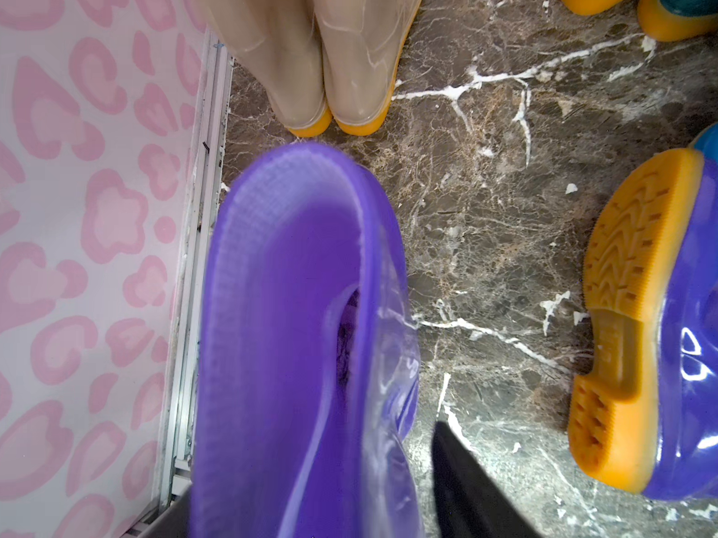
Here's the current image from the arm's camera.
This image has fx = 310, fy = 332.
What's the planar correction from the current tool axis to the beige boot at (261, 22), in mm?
The alignment correction needed for the beige boot at (261, 22) in gripper coordinates is 46 mm left and 125 mm up.
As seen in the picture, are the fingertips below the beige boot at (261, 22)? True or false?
True.
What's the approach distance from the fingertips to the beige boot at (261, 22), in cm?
15.8 cm ahead.
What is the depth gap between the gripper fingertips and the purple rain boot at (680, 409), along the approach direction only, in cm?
Still 7.9 cm.
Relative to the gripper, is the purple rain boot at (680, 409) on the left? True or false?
false
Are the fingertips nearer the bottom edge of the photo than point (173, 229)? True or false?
True.
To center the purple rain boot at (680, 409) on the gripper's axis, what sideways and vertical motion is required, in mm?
The sideways and vertical offset from the gripper's axis to the purple rain boot at (680, 409) is 228 mm right and 86 mm down.
